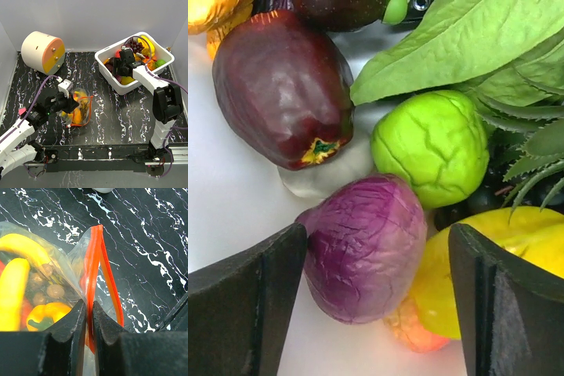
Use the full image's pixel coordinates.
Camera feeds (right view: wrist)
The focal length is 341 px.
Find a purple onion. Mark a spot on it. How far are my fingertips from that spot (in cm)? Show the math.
Where the fingertips would meet: pixel (376, 231), depth ≈ 14.9 cm
Purple onion: pixel (364, 262), depth ≈ 13.7 cm
Ahead = object depth − fingertip depth = 13.7 − 14.9 = -1.2 cm
Right of the fingertips ≈ -0.4 cm
Down from the fingertips ≈ 1.2 cm
Distance = √(ahead² + right² + down²) = √((-1.2)² + (-0.4)² + 1.2²) = 1.7 cm
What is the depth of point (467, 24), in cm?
17.0
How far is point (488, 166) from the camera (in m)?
0.209
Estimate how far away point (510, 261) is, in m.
0.096
